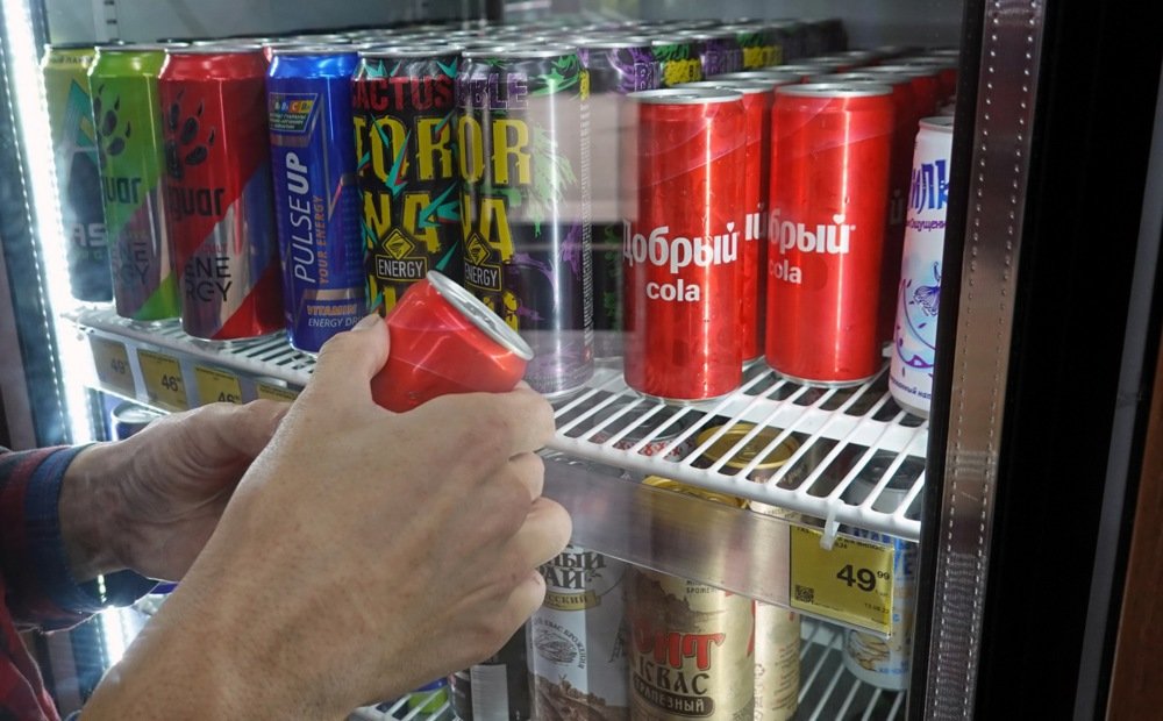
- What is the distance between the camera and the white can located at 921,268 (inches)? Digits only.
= 30
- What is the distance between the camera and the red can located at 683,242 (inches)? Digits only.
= 31
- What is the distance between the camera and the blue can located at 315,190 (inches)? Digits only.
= 34
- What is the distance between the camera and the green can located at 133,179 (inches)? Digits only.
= 36
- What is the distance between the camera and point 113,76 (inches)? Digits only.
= 36
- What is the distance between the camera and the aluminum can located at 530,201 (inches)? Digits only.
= 31
